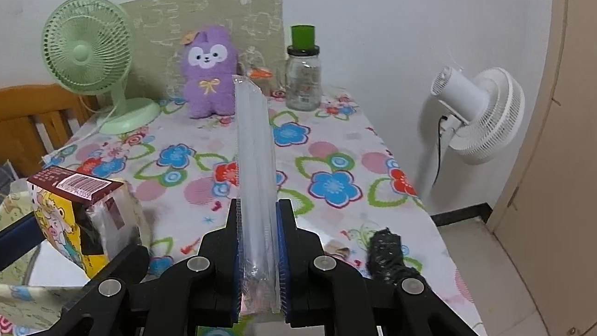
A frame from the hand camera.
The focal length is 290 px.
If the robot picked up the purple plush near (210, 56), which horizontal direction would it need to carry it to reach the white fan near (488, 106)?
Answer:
right
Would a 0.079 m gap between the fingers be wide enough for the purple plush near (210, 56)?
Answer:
no
